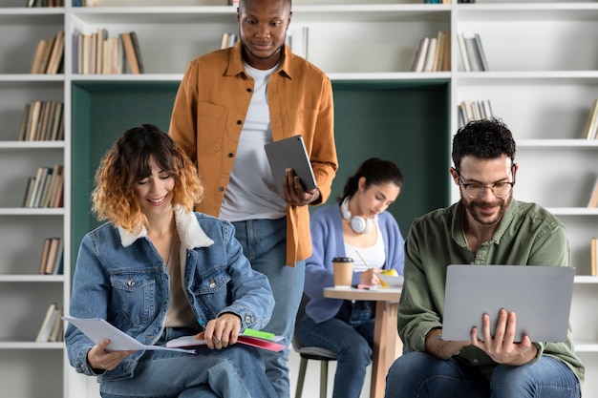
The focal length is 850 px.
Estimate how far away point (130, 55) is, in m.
4.504
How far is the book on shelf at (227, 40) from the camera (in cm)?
453.5
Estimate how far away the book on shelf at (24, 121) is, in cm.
456.2
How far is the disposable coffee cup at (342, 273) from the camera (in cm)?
332.2
